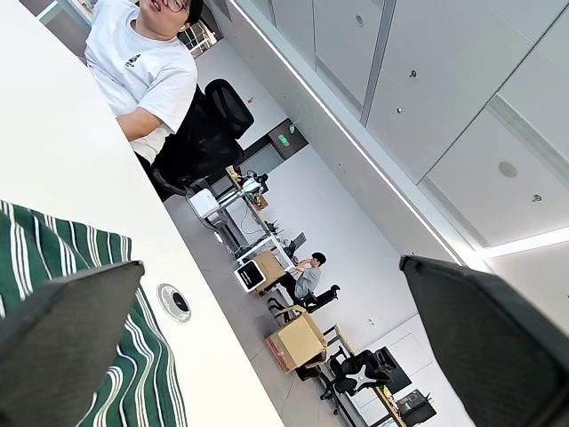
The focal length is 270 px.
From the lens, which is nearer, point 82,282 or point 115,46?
point 82,282

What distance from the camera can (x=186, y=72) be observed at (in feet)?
3.463

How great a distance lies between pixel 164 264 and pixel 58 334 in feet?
1.285

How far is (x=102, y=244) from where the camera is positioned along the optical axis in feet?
1.015

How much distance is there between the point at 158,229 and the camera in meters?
0.480

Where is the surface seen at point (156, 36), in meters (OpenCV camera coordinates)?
(-0.462, -0.733, 0.999)

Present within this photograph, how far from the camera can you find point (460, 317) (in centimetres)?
6.6

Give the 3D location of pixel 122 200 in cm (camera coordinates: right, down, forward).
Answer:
(-25.4, -5.3, 43.1)

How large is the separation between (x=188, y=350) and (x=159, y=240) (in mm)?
200

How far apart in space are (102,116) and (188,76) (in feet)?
1.964

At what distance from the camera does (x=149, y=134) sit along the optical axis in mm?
1086

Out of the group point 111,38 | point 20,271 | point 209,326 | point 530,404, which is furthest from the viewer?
point 111,38

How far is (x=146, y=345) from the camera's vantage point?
0.850 feet

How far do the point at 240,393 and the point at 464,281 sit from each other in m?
0.405

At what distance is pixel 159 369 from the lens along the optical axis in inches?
10.24

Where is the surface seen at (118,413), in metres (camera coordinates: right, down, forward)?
(-0.121, 0.133, 0.200)

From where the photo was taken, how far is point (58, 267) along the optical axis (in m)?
0.227

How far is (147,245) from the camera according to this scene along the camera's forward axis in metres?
0.412

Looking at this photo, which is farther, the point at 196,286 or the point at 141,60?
the point at 141,60

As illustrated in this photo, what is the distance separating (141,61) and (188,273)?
951 mm

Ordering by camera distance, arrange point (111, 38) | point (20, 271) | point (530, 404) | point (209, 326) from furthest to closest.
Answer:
point (111, 38) > point (209, 326) > point (20, 271) > point (530, 404)

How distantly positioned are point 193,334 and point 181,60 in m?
1.084

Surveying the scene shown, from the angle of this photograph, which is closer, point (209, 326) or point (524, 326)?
point (524, 326)
